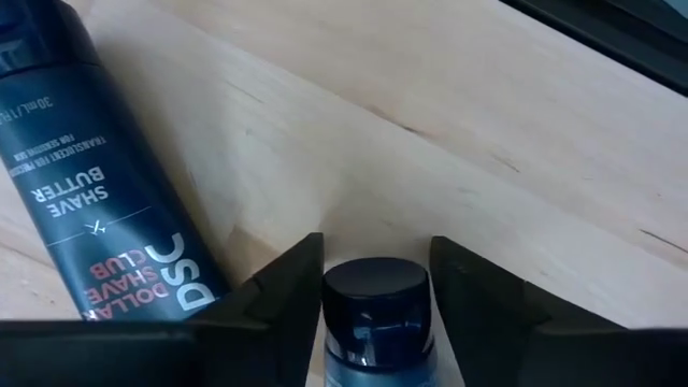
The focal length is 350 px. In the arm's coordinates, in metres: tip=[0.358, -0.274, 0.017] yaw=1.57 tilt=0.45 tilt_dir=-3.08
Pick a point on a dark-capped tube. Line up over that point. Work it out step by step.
Dark-capped tube: pixel (375, 316)
Spot straight below the gripper: (378, 257)
Gap right in the picture ≈ -0.003 m
Gap up in the picture ≈ -0.011 m
Picture right, in the arm's axes = (cos(yaw), sin(yaw)) = (cos(1.57), sin(1.57)) = (0.001, 1.000)
Picture up, in the arm's axes = (-sin(yaw), cos(yaw)) = (-1.000, 0.001)
Move = gap right * picture right + gap up * picture up = -0.003 * (0.001, 1.000) + (-0.011) * (-1.000, 0.001) = (0.011, -0.003) m
Target = tip + move = (0.358, -0.274) + (0.011, -0.003) = (0.369, -0.277) m
Length of the move = sqrt(0.011^2 + (-0.003)^2) = 0.011 m
Lined up already (within 0.02 m)? 0.011 < 0.02, so yes
